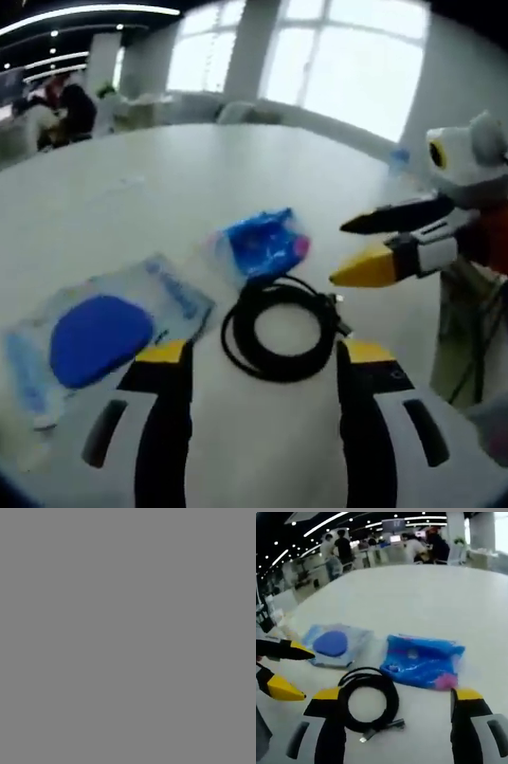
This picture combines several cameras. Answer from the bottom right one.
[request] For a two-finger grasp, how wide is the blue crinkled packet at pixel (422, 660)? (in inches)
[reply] 3 inches
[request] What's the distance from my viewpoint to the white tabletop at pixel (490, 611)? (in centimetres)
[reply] That's 32 centimetres.
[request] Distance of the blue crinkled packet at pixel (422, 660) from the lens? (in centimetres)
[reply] Its depth is about 21 centimetres.
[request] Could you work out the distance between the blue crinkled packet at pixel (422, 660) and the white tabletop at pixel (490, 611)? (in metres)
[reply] About 0.29 metres.
